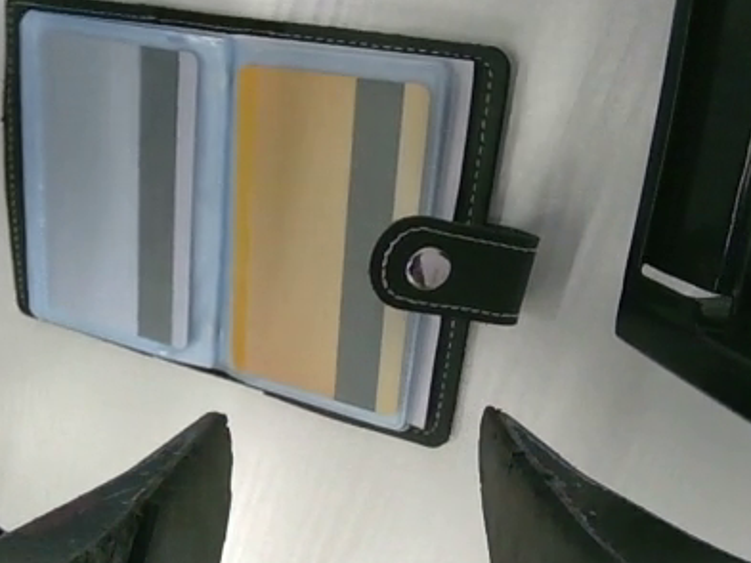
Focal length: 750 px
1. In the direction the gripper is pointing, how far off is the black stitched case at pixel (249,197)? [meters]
0.075m.
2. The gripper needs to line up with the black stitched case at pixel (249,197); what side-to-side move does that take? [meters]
0.029m to the left.
